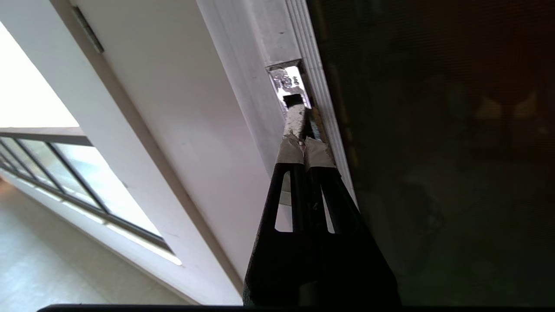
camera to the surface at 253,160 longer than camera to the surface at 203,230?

No

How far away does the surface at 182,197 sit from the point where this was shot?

34.8 inches

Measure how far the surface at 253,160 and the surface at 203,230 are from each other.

18.9 inches

